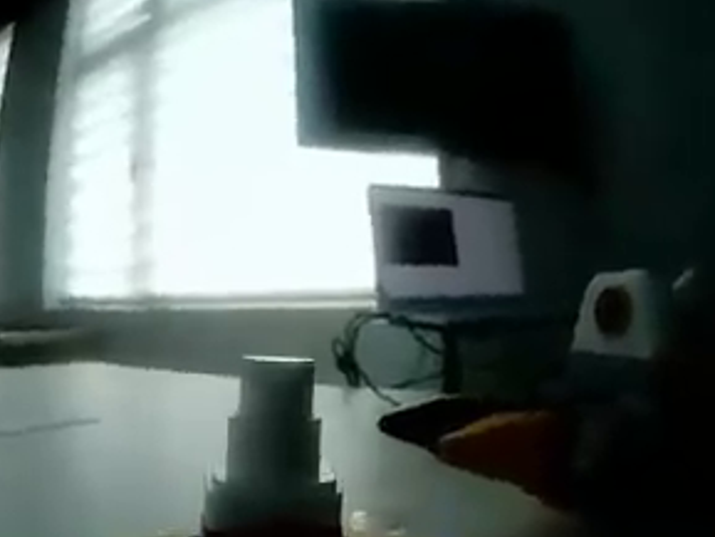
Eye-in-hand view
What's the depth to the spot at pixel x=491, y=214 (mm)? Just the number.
1112

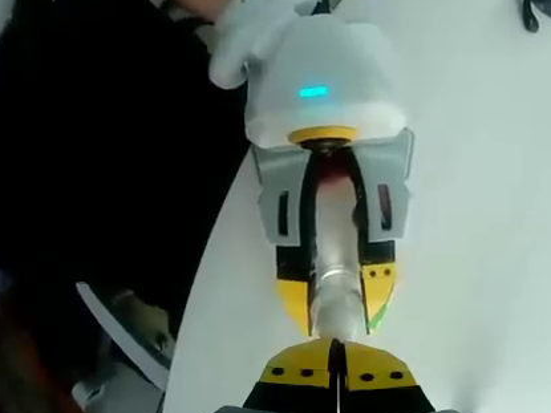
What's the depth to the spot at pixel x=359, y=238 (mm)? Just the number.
159

